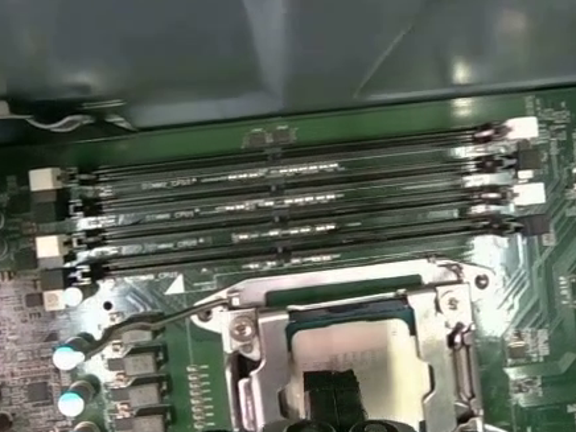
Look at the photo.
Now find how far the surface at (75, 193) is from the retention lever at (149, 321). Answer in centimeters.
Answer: 4.8 centimeters
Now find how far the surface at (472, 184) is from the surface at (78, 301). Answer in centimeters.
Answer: 13.4 centimeters
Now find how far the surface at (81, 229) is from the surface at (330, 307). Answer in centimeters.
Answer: 8.4 centimeters
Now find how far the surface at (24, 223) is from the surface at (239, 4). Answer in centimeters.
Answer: 13.1 centimeters
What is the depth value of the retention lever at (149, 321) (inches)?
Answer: 6.9 inches
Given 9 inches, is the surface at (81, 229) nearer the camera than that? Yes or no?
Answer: Yes
